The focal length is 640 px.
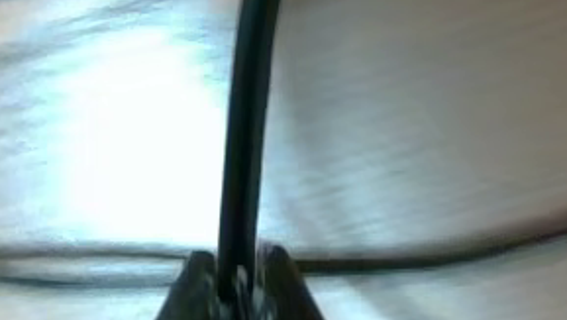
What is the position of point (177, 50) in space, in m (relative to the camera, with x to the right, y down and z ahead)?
(-0.022, -0.023, 0.128)

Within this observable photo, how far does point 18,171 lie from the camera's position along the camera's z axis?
0.144 metres

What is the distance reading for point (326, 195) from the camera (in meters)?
0.153

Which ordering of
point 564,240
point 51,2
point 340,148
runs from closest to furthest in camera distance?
point 51,2 < point 340,148 < point 564,240

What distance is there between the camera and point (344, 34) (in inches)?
5.09

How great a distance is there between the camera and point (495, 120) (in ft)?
0.474

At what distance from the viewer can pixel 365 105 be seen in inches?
5.50

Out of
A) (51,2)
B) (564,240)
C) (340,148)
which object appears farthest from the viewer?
(564,240)

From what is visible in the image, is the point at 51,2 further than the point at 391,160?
No

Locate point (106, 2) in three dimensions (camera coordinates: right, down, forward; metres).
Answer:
(-0.035, -0.031, 0.121)

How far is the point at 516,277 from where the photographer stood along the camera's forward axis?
174 mm

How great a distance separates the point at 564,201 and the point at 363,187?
0.159ft

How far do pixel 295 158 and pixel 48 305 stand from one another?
0.261ft

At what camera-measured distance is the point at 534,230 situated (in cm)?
16.5

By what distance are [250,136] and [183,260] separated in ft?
0.134

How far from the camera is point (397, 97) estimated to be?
139mm

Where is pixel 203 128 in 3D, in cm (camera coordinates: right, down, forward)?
(-1.8, -0.7, 14.0)

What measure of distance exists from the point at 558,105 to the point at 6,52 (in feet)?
0.389

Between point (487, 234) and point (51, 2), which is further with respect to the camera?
point (487, 234)

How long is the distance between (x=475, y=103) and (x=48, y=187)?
9.9cm

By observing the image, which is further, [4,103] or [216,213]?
[216,213]

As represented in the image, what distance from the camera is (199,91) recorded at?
13.5cm

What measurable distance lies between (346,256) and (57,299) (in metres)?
0.076
